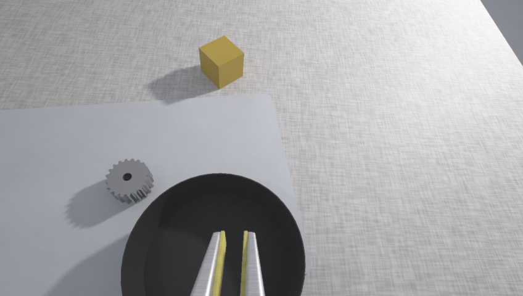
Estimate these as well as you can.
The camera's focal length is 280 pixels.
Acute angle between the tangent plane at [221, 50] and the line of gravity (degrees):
90°
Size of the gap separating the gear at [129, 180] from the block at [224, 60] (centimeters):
14 centimetres
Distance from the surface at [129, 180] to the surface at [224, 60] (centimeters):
18 centimetres
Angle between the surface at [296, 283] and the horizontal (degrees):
81°
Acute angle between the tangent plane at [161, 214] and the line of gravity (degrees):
15°
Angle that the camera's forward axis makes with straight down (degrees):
30°
